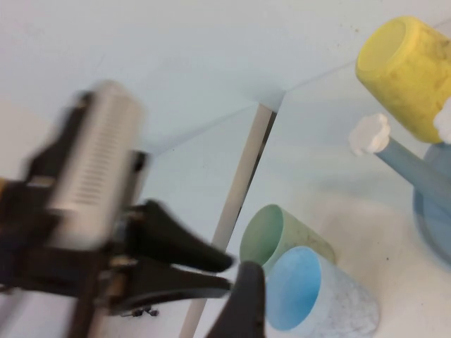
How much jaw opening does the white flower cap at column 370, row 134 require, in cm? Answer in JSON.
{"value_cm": 2.6}
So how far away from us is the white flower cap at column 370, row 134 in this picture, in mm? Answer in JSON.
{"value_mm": 269}
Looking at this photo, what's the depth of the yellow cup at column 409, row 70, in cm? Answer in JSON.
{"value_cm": 29.9}
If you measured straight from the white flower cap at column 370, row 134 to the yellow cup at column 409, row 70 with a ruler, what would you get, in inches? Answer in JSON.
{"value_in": 2.6}
